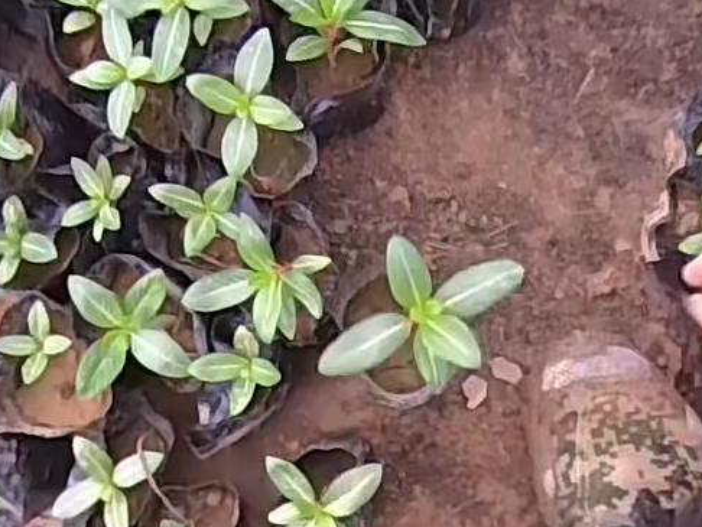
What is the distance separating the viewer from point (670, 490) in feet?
1.546

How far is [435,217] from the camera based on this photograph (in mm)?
542

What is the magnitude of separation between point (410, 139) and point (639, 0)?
0.179m

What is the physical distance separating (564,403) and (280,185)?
0.209 m

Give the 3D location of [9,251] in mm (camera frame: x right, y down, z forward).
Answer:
(-202, -7, 508)

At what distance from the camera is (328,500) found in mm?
444

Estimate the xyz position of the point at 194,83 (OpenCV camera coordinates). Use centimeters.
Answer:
(-8.7, -10.0, 46.7)

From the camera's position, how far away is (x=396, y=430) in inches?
21.11

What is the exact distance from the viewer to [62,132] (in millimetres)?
509

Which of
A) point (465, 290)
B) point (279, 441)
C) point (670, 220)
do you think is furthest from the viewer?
point (279, 441)

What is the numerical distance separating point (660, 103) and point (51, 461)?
0.443 m

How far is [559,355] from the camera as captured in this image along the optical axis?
1.609 ft

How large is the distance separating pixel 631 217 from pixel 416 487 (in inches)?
8.61

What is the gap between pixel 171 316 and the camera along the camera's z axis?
1.656 feet

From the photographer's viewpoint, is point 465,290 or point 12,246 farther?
point 12,246

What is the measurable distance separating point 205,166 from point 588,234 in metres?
0.241

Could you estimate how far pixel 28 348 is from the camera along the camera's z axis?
497mm

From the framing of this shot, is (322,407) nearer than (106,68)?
No

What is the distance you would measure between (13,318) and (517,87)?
1.120 feet

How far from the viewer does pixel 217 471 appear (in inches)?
20.95

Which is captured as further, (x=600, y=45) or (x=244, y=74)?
(x=600, y=45)

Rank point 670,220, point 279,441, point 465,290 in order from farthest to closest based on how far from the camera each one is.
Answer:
1. point 279,441
2. point 670,220
3. point 465,290

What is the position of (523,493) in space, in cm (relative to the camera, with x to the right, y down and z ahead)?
(10.8, 14.3, 52.6)
